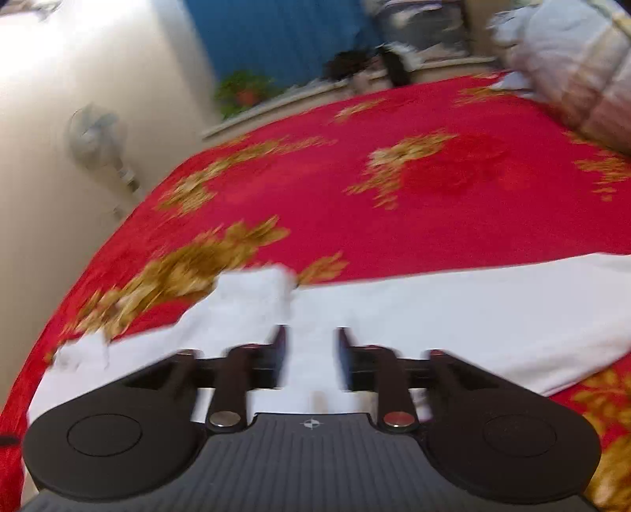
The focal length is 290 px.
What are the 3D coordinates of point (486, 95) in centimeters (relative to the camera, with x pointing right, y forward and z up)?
(60.2, 77.9, 58.9)

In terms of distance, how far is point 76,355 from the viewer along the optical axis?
0.330 meters

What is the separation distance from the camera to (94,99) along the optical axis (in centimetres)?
146.2

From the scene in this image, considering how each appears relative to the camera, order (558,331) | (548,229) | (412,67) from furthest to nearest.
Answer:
(412,67) > (548,229) > (558,331)

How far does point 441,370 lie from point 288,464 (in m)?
0.056

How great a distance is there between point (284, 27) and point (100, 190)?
6.085 feet

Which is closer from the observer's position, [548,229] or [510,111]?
[548,229]

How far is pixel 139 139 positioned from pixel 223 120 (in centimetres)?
63.1

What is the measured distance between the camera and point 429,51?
1.415m

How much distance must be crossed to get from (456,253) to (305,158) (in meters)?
0.506

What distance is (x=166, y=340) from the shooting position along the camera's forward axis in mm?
316

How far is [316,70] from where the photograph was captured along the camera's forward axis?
1996 mm

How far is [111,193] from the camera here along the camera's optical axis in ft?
5.737

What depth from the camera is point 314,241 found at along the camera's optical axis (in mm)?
399

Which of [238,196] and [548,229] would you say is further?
[238,196]

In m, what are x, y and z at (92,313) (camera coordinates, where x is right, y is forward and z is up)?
(-0.441, 0.467, -0.098)

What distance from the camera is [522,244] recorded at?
0.270 metres
